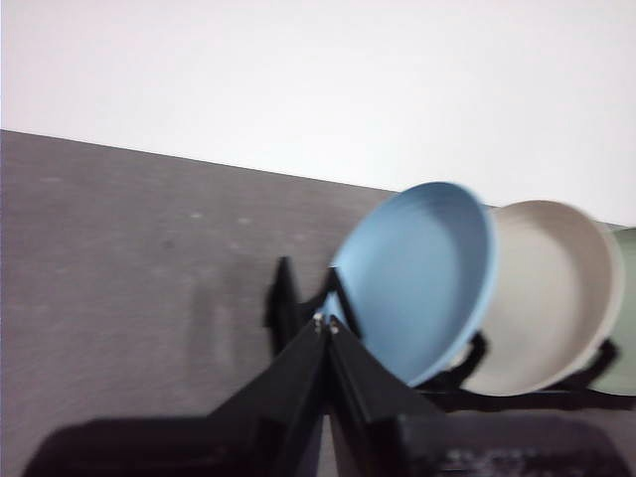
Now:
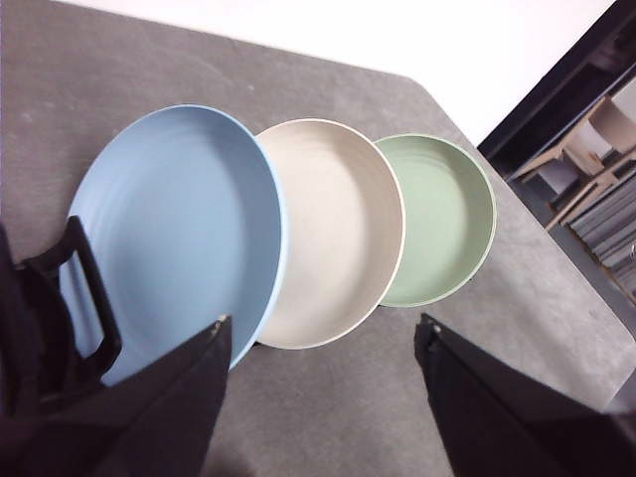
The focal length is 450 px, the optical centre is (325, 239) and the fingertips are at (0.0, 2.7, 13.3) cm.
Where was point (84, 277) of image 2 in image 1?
[341, 306]
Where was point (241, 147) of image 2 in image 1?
[463, 209]
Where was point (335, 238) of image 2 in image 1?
[547, 299]
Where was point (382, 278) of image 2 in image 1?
[592, 329]
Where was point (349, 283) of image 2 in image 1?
[561, 339]
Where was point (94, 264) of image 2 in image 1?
[348, 296]
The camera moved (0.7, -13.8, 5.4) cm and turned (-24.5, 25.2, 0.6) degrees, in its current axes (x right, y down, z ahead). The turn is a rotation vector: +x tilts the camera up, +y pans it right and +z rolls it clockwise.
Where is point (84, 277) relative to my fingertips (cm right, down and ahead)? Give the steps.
In image 1: (341, 306)
Lens distortion: small
With the camera's turn undone = (341, 306) rotated by (24.5, -25.2, -0.6) degrees = (126, 104)
Parallax in y = 104 - 277 = -173 px
Pixels from centre = 104 - 239 = -135 px
Depth = (focal length * move down - pixels from centre * move ahead) / parallax = (450 * (-13.8) - (-135) * 5.4) / (-173) = (-6210 - (-729)) / (-173) = -5481 / (-173) = 31.7 cm
Right of the camera ≈ -16.8 cm
Down from the camera ≈ 2.7 cm
Offset = (right, down, depth) - fingertips = (-16.8, 2.7, 31.7) - (0.0, 2.7, 13.3) = (-16.8, 0.0, 18.4) cm
Between the fingers? no
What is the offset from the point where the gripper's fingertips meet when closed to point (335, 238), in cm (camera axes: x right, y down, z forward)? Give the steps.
In image 1: (547, 299)
Lens distortion: small
With the camera's turn undone = (547, 299) rotated by (24.5, -25.2, -0.6) degrees = (334, 102)
Parallax in y = 102 - 238 = -136 px
Pixels from centre = 102 - 239 = -137 px
Depth = (focal length * move down - pixels from centre * move ahead) / parallax = (450 * (-13.8) - (-137) * 5.4) / (-136) = (-6210 - (-739.8)) / (-136) = -5470.2 / (-136) = 40.2 cm
Right of the camera = (x - centre x) * depth / focal length = (335 - 325) * 40.2 / 450 = 0.9 cm
Down from the camera = (y - centre y) * depth / focal length = (238 - 239) * 40.2 / 450 = -0.1 cm
Offset = (right, down, depth) - fingertips = (0.9, -0.1, 40.2) - (0.0, 2.7, 13.3) = (0.9, -2.8, 26.9) cm
Between the fingers? no
